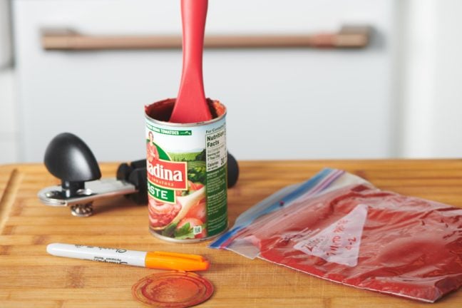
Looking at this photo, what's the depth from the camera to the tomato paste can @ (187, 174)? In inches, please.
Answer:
around 41.7 inches
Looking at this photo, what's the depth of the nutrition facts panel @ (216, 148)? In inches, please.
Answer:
around 41.9 inches
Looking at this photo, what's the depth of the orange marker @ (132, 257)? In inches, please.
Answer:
around 41.3 inches
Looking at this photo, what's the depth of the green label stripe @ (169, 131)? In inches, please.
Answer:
around 41.1 inches
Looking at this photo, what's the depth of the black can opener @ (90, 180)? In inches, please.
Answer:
around 44.7 inches
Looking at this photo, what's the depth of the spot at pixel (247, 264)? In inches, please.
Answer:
around 41.3 inches
